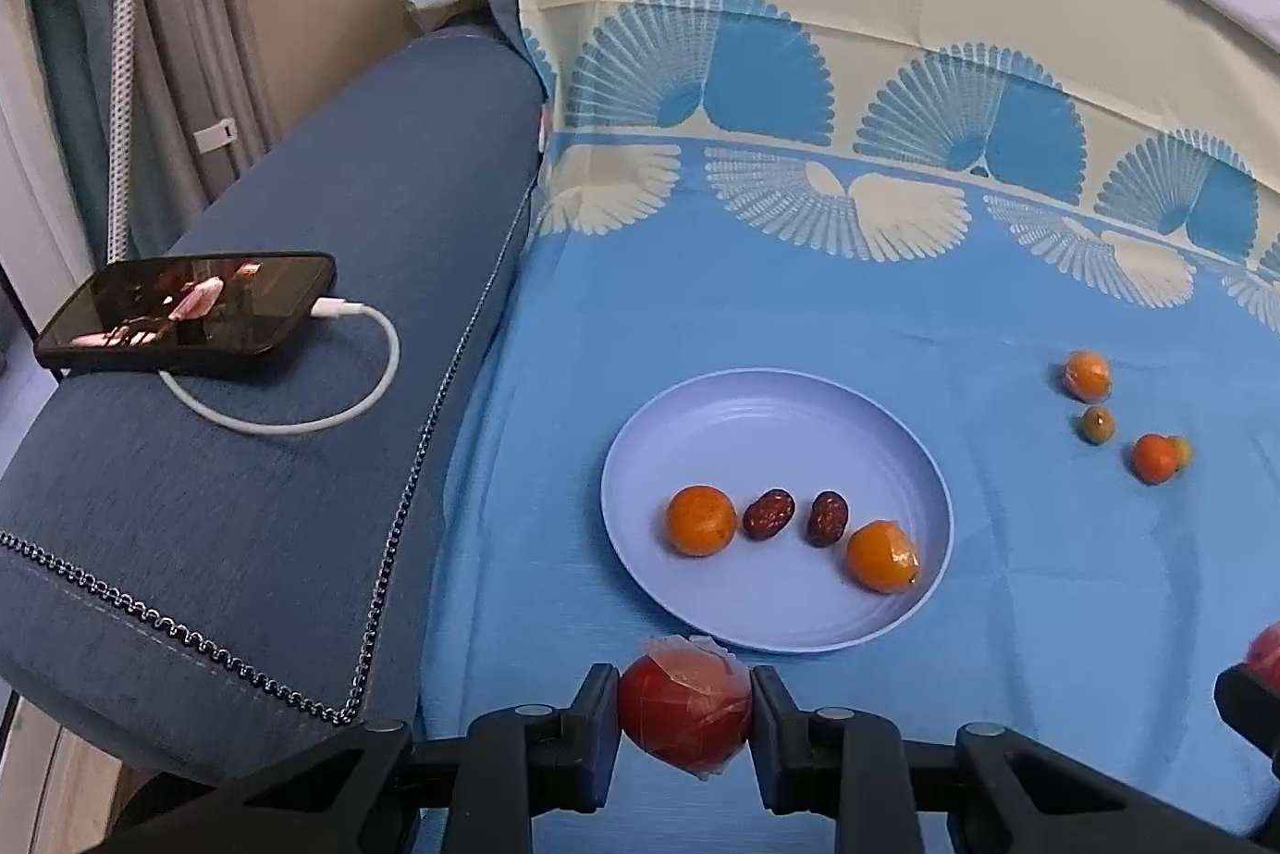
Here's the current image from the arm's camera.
**Question:** If the wrist rolled 180 degrees so the camera is upside down, would the deep orange fruit seen at [699, 516] show up to the right or left of the phone?
**Answer:** left

**Question:** Suppose the phone is centered in the frame; which way should the camera turn to center the deep orange fruit seen at [699, 516] instead, left or right?
**Answer:** right

